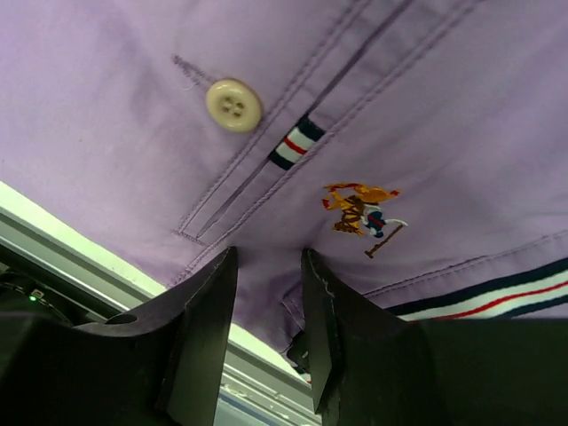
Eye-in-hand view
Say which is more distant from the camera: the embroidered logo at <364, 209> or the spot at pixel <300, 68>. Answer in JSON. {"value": "embroidered logo at <364, 209>"}
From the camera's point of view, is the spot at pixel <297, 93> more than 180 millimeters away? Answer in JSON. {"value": false}
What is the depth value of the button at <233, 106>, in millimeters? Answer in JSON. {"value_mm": 103}
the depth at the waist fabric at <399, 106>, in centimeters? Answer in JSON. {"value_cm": 9.1}
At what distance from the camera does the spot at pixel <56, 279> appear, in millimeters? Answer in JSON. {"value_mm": 250}
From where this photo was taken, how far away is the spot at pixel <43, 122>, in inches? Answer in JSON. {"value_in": 5.2}
